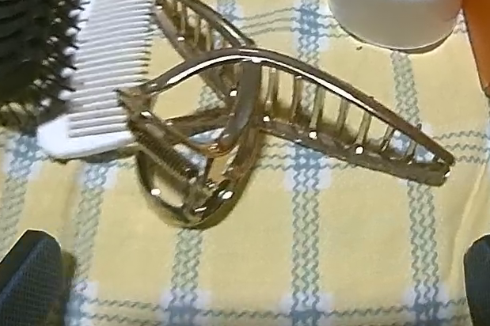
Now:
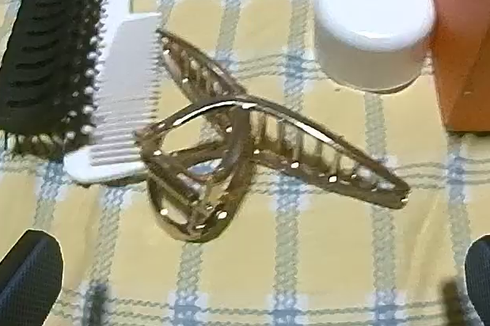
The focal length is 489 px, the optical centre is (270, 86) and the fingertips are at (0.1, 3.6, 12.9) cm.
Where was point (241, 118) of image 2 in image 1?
[250, 75]
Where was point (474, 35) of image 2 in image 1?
out of view
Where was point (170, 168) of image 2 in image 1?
[164, 138]
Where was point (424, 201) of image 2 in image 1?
[467, 176]
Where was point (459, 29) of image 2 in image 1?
out of view
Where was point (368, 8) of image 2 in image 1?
out of view
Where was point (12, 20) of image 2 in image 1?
out of view
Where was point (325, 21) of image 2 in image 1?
out of view
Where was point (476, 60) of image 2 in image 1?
out of view
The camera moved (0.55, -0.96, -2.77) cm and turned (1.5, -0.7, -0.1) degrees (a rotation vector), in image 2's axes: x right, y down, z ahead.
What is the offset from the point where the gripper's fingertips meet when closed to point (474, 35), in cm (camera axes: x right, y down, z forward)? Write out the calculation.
Match in image 1: out of view, so can't triangulate
Estimated depth ≈ 13.4 cm
Right of the camera ≈ 6.0 cm
Down from the camera ≈ -1.5 cm
Offset = (right, down, depth) - fingertips = (6.0, -1.5, 13.4) - (0.1, 3.6, 12.9) = (5.9, -5.1, 0.5) cm
Between the fingers? no
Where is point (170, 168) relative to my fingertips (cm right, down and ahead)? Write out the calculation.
Match in image 1: (164, 138)
Lens distortion: too large to triangulate
Estimated depth ≈ 16.1 cm
Right of the camera = (x - centre x) · depth / focal length = (170 - 270) · 16.1 / 489 = -3.3 cm
Down from the camera = (y - centre y) · depth / focal length = (168 - 86) · 16.1 / 489 = 2.7 cm
Offset = (right, down, depth) - fingertips = (-3.3, 2.7, 16.1) - (0.1, 3.6, 12.9) = (-3.4, -0.9, 3.2) cm
Between the fingers? no
